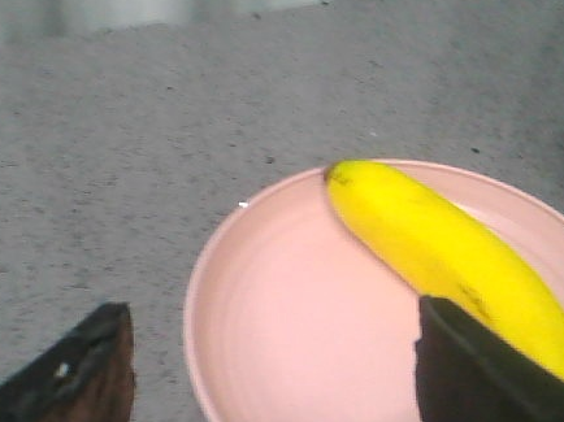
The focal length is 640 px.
how far is the plate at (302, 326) away from the gripper tips
In millimeters, please. Tell me briefly.
Something like 190 millimeters.
